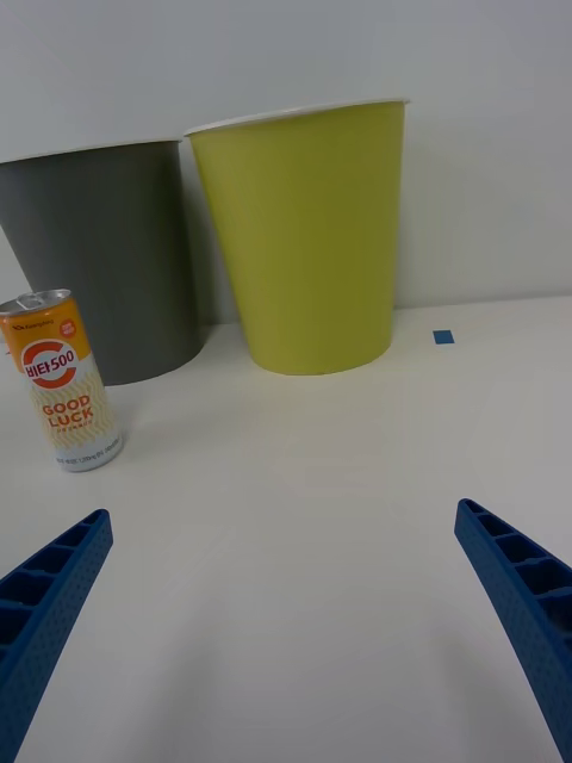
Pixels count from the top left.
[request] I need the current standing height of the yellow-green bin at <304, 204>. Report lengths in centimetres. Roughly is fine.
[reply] 23 centimetres
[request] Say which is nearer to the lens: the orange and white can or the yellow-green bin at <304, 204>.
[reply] the orange and white can
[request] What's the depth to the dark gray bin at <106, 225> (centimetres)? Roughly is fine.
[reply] 43 centimetres
